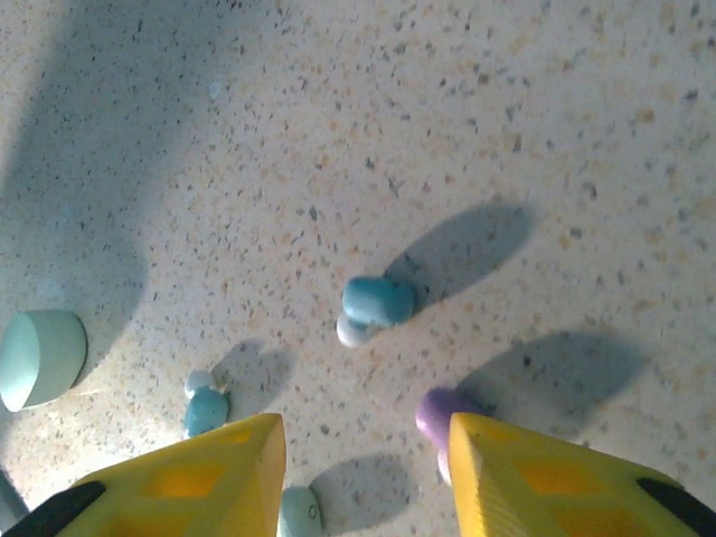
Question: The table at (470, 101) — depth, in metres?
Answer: It's 0.121 metres away.

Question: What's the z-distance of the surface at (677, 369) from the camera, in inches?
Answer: Approximately 3.9 inches.

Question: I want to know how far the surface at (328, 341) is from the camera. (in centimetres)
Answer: Estimated at 14.9 centimetres.

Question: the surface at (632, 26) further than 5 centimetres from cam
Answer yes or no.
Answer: Yes.

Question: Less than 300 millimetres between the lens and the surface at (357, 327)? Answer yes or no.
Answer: Yes.

